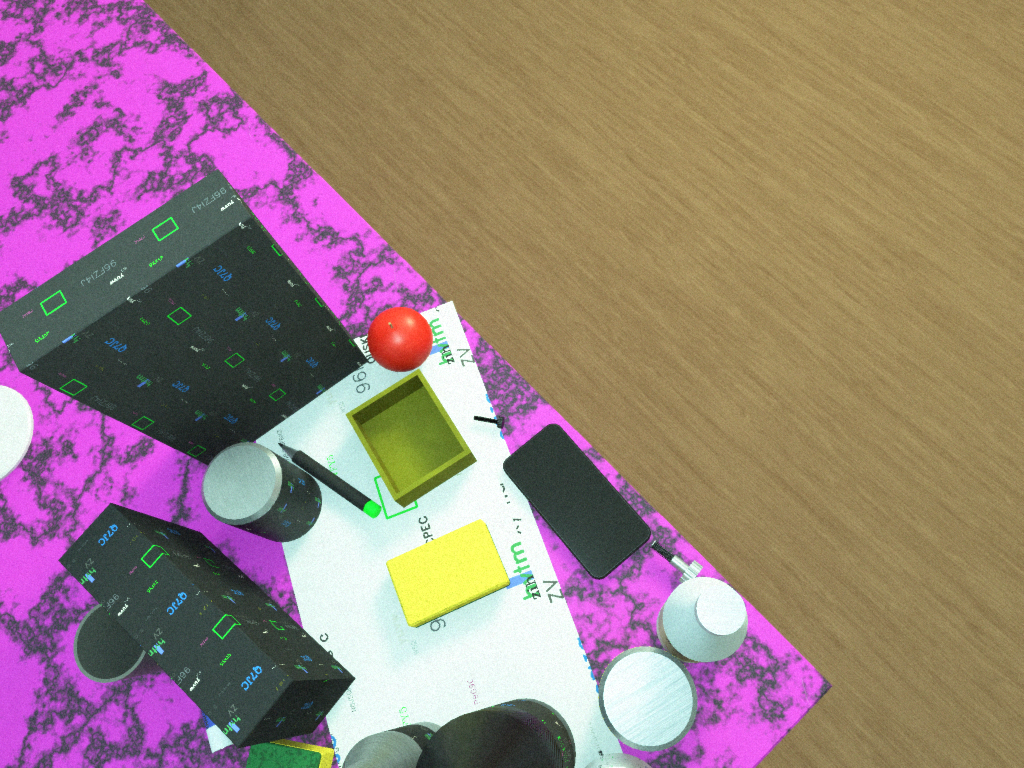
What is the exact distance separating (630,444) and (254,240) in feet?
3.931

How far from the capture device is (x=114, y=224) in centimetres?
94.6

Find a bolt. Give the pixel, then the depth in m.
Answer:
(678, 563), 0.720 m

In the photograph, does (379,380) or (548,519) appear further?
(379,380)

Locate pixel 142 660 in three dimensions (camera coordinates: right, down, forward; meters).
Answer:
(-0.314, 0.235, 0.678)

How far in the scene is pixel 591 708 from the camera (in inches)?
27.69

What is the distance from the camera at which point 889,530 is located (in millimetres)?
1561

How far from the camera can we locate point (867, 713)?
1460 millimetres

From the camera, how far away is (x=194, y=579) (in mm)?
640

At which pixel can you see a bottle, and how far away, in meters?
[702,621], 0.500 meters

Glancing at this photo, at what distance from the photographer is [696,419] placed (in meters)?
1.684

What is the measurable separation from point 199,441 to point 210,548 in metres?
0.104

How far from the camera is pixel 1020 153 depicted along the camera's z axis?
1795 millimetres

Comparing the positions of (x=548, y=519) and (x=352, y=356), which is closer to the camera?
(x=548, y=519)

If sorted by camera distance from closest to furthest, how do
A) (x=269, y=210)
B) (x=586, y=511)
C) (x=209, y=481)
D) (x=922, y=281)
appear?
(x=209, y=481) < (x=586, y=511) < (x=269, y=210) < (x=922, y=281)

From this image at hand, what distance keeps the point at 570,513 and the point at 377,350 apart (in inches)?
9.71

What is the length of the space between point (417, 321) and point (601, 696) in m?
0.388

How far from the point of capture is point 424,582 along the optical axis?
73.3cm

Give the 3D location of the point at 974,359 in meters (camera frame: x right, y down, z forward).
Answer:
(0.957, -0.051, 1.653)
